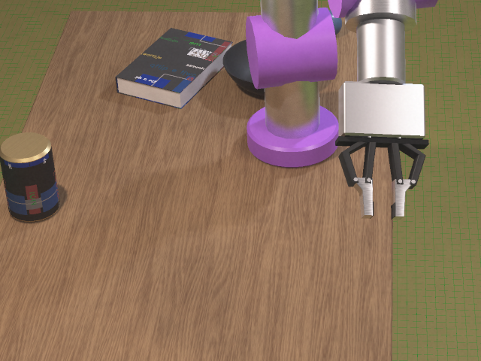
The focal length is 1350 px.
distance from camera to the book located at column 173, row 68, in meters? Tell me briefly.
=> Close to 2.20 m.
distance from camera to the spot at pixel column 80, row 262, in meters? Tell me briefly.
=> Close to 1.85 m.
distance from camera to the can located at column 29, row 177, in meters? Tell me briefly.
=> Close to 1.88 m.
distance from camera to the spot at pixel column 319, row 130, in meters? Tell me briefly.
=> Close to 2.03 m.
